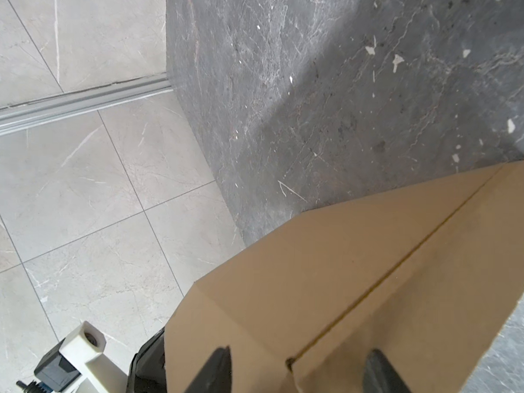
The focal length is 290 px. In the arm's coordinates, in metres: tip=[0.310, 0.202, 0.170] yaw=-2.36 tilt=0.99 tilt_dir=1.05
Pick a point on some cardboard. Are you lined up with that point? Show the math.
Cardboard: at (403, 270)
Going straight down, the gripper lands at: (295, 363)
Offset right in the image ≈ 0.001 m
Offset up in the image ≈ 0.009 m
Image right, in the arm's axes = (cos(yaw), sin(yaw)) = (cos(-2.36), sin(-2.36)) = (-0.710, -0.704)
Image up, in the arm's axes = (-sin(yaw), cos(yaw)) = (0.704, -0.710)
Move = offset right * image right + offset up * image up = 0.001 * (-0.710, -0.704) + 0.009 * (0.704, -0.710) = (0.006, -0.007) m
New position = tip + move = (0.310, 0.202) + (0.006, -0.007) = (0.316, 0.195) m
Length of the move = sqrt(0.006^2 + (-0.007)^2) = 0.009 m
Lined up (within 0.02 m)? 0.009 < 0.02, so yes
